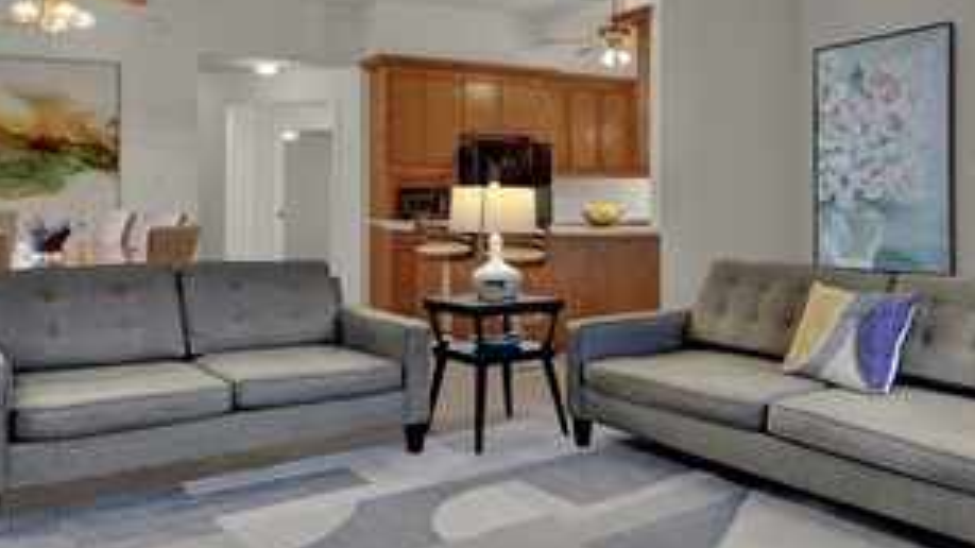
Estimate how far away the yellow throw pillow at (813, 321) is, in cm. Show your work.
Edge pixels: (837, 285), (781, 367)
Actual size ≈ 38.1 cm
Size in the image = √((837 - 781)² + (367 - 285)²) = 99 px
Focal length ≈ 960 px
Depth = focal length · actual size / size in the image = 960 · 38.1 / 99 = 369.5 cm
